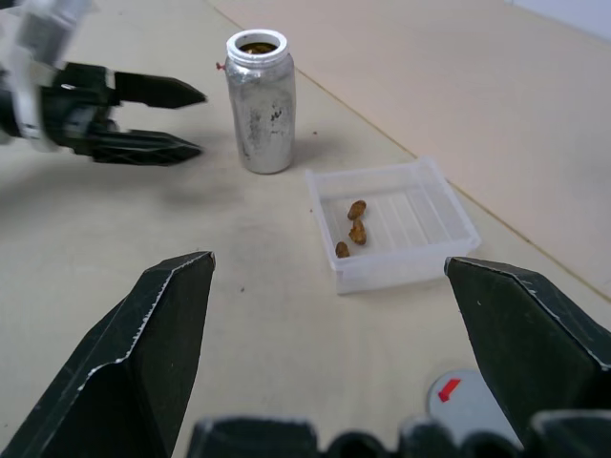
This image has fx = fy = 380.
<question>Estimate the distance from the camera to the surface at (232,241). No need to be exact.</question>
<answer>28 cm</answer>
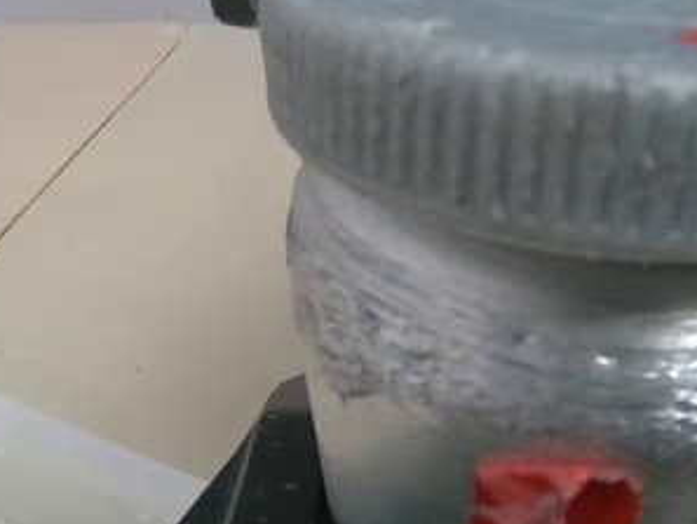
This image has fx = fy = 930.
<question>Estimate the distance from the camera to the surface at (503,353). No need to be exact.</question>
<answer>5 cm</answer>
